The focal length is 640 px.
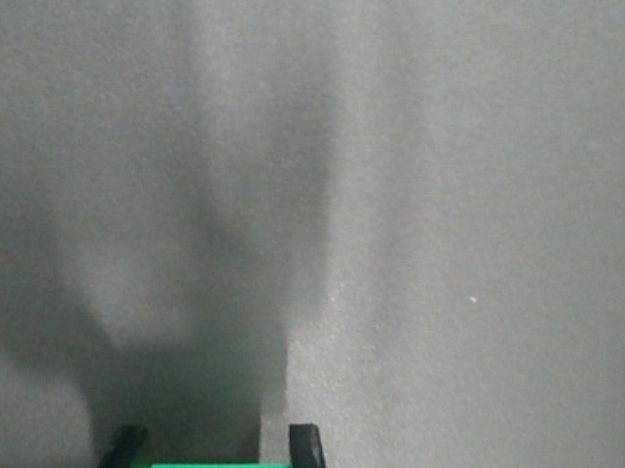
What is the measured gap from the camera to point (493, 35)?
159 millimetres

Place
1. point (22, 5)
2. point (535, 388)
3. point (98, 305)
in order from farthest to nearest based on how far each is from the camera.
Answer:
point (535, 388)
point (98, 305)
point (22, 5)

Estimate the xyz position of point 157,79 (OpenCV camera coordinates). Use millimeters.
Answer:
(-36, -36, 145)

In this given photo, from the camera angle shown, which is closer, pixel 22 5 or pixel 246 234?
pixel 22 5

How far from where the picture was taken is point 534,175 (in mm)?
171

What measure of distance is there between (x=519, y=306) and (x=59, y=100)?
13.2 centimetres

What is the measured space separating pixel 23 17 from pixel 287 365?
108 millimetres

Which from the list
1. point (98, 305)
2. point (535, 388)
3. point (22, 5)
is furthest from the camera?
point (535, 388)

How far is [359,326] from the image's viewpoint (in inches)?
6.82

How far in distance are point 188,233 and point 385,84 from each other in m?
0.06

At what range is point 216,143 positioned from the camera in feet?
0.50

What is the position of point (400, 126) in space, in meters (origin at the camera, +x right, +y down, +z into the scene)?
(0.021, -0.026, 0.160)

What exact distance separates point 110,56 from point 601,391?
0.17 metres

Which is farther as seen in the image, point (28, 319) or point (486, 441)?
point (486, 441)

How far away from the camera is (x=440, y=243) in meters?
0.17

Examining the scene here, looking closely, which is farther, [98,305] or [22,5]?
[98,305]

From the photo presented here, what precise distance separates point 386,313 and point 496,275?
0.104 feet

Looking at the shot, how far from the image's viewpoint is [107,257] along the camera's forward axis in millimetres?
154

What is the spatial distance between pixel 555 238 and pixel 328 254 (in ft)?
0.21

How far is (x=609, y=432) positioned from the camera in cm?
20.1

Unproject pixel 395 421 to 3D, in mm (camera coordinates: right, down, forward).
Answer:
(24, 54, 185)

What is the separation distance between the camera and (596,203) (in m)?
0.18

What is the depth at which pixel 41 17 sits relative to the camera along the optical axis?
0.448 feet
